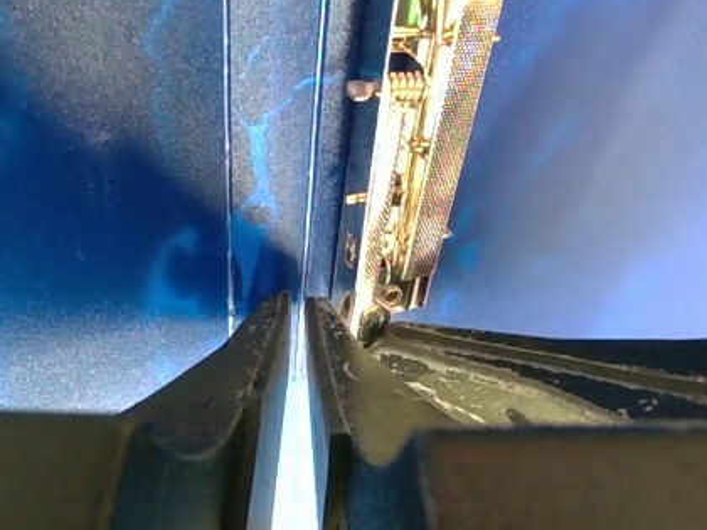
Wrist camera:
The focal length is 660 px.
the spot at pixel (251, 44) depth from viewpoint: 109 mm
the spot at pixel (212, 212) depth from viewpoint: 126 mm
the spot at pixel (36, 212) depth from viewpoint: 107 mm
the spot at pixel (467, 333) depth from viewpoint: 158 mm
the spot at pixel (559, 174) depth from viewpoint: 175 mm
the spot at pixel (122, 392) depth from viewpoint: 141 mm
